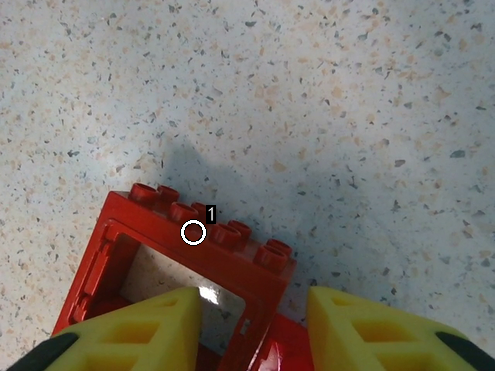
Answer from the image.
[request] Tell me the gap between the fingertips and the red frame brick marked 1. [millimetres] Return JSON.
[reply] {"result_mm": 28}
